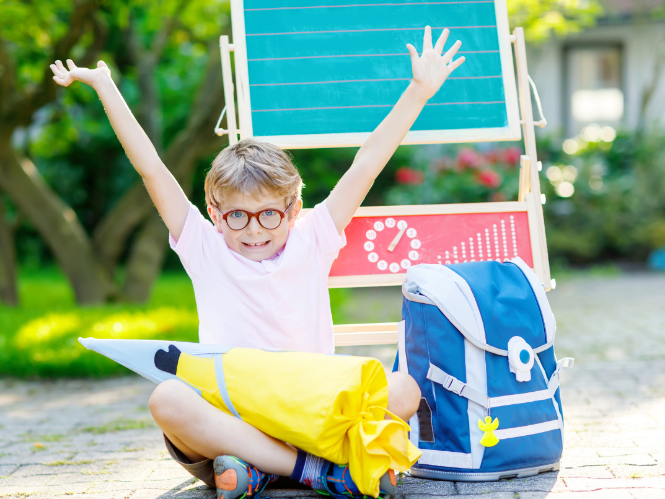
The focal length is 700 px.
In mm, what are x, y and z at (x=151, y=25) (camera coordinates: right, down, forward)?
(-1862, -2303, 7195)

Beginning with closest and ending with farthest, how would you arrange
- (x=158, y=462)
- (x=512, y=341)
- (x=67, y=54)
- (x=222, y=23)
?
(x=512, y=341) < (x=158, y=462) < (x=67, y=54) < (x=222, y=23)

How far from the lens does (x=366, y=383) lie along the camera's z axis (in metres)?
1.82

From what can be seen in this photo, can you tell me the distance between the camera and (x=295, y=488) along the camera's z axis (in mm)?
2074

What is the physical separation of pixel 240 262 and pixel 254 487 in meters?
0.67

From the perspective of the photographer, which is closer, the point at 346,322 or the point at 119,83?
the point at 346,322

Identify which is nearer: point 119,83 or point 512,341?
point 512,341

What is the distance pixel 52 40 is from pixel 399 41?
14.1 ft

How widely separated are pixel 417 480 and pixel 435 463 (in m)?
0.10

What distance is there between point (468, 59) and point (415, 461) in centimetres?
157

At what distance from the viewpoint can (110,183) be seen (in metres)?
10.4

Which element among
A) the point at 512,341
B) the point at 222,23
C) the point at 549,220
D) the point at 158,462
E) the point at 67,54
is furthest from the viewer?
the point at 549,220

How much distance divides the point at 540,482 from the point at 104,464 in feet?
4.81

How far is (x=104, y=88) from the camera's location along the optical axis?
2.13 metres

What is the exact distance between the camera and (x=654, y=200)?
8.40 metres

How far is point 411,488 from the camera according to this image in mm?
2024

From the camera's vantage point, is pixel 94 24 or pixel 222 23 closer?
pixel 94 24

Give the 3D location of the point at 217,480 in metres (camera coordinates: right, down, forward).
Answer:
(-0.30, 0.60, 1.80)

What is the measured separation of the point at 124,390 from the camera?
12.5ft

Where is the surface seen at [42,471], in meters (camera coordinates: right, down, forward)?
(-0.98, 0.75, 2.37)

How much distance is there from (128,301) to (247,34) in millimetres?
3583

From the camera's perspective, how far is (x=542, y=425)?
2.02 m

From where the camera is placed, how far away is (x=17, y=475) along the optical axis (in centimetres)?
234
